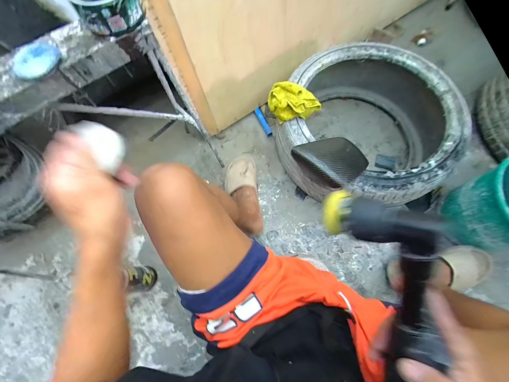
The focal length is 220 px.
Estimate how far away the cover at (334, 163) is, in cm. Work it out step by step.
Opposite edges: (296, 145), (345, 186)
Real span ≈ 18.6 cm
Span in the image = √((345 − 296)² + (186 − 145)²) = 64 px
Depth = focal length × real span ÷ span in the image = 220 × 18.6 ÷ 64 = 63.9 cm
